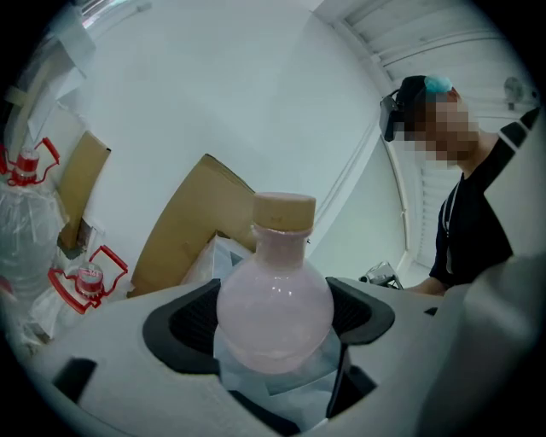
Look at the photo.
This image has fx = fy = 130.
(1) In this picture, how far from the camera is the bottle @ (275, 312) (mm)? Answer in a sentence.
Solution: The z-distance from the camera to the bottle @ (275, 312) is 60 mm.
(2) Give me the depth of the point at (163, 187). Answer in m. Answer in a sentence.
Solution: Measured from the camera, the point at (163, 187) is 0.38 m away.
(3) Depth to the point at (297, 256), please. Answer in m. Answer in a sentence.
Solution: The z-distance from the camera to the point at (297, 256) is 0.07 m.
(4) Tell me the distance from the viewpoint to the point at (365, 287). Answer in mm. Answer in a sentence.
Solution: In camera coordinates, the point at (365, 287) has a depth of 67 mm.
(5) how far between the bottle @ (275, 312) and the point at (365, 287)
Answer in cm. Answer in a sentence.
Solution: The direct distance between the bottle @ (275, 312) and the point at (365, 287) works out to 6 cm.
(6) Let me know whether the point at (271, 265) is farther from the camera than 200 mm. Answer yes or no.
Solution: No
